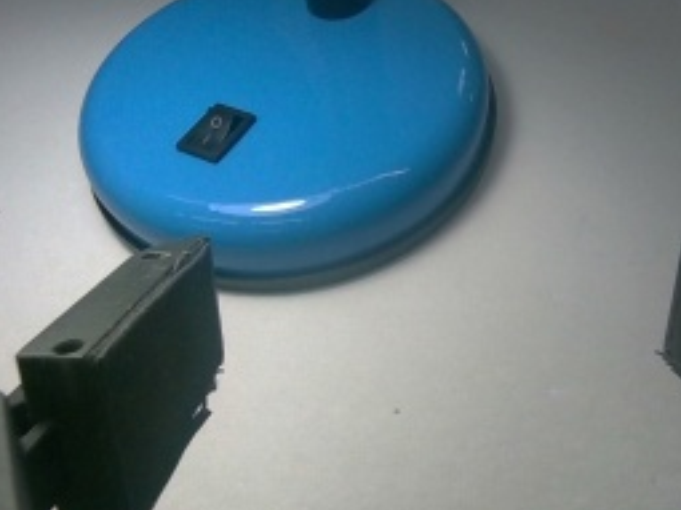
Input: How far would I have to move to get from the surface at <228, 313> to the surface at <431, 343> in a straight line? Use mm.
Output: 60 mm
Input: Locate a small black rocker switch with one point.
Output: <214, 129>
